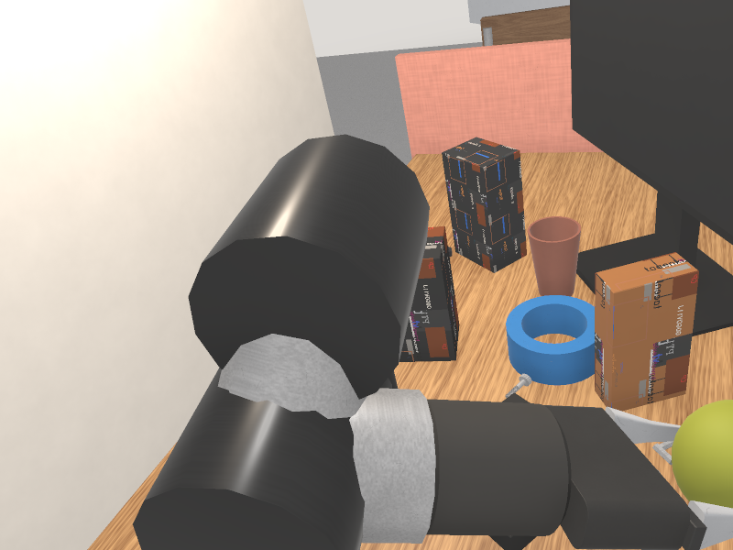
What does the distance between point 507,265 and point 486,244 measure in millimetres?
54

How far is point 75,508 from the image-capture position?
895mm

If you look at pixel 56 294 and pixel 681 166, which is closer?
pixel 681 166

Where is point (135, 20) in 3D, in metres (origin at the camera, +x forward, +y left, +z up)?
(0.923, 0.344, 0.378)

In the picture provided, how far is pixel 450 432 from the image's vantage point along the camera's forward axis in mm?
295

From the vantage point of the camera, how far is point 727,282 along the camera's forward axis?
801mm

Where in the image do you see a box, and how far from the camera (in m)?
[486,203], 0.876 m

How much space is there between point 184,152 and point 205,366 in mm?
380

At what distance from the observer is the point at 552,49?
114.0 cm

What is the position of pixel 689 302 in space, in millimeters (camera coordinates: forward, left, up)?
(608, -317, -27)

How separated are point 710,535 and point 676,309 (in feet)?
1.180

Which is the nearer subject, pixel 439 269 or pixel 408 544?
pixel 408 544

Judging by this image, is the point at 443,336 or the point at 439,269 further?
the point at 443,336

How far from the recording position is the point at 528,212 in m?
1.072

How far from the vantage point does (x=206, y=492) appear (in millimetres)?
241

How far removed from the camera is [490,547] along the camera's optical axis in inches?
22.58

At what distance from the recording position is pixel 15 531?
2.666ft

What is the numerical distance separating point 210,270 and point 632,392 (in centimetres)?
54.5

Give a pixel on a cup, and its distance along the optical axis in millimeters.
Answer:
(555,254), 805 millimeters
